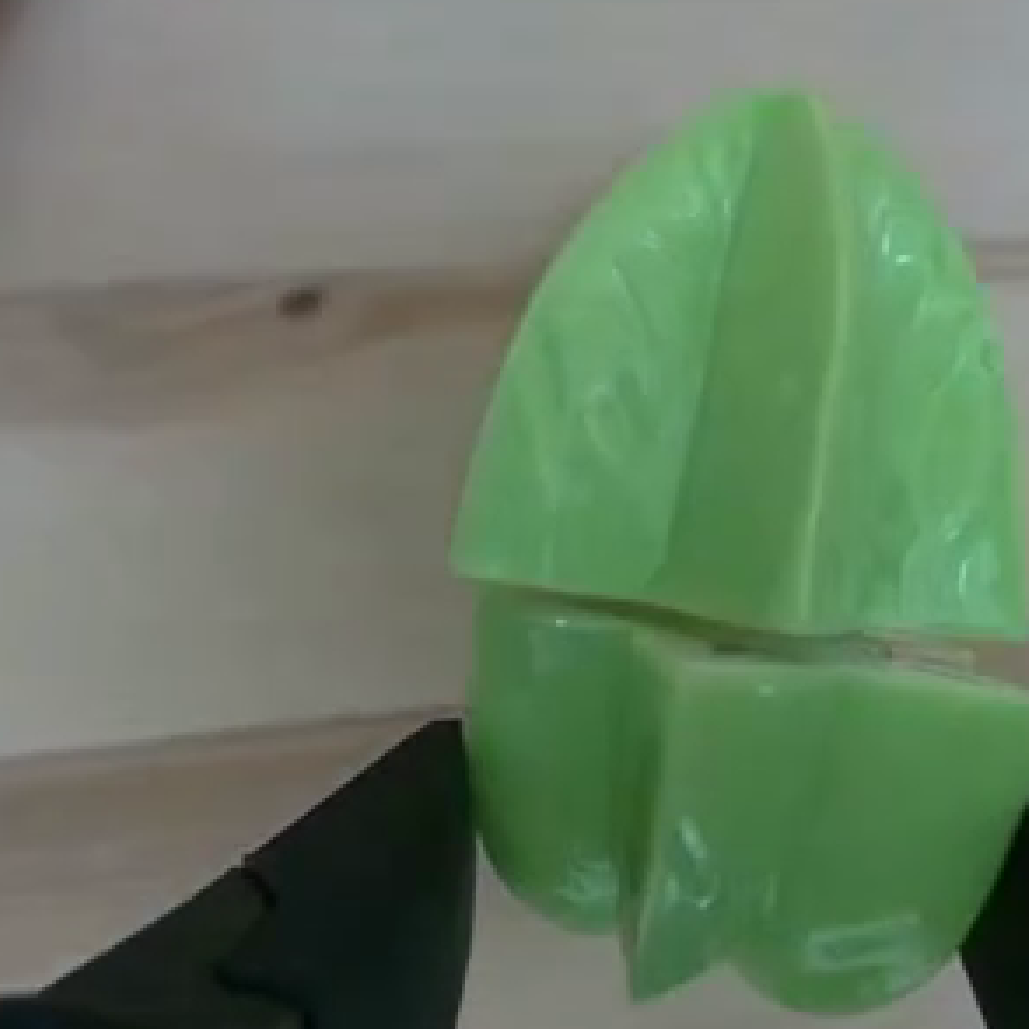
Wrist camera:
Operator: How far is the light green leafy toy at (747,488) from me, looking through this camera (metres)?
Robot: It's about 0.085 metres away.
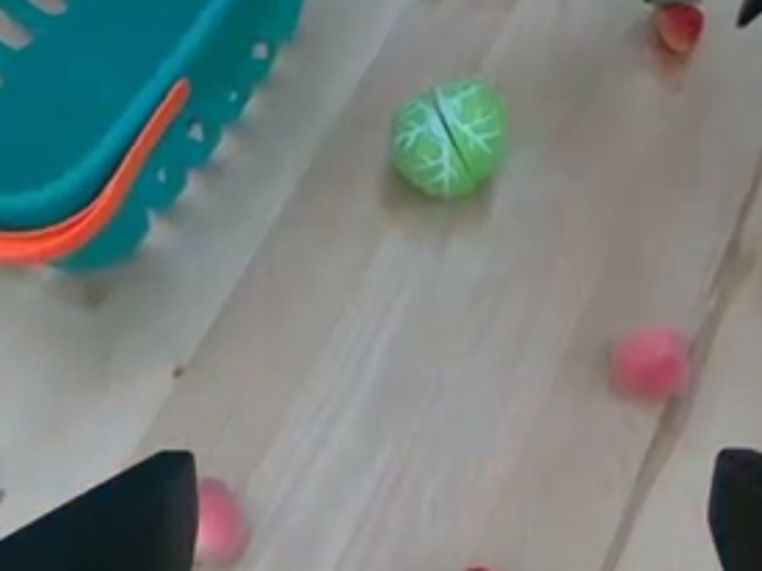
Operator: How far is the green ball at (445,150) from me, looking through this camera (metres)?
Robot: It's about 0.374 metres away.
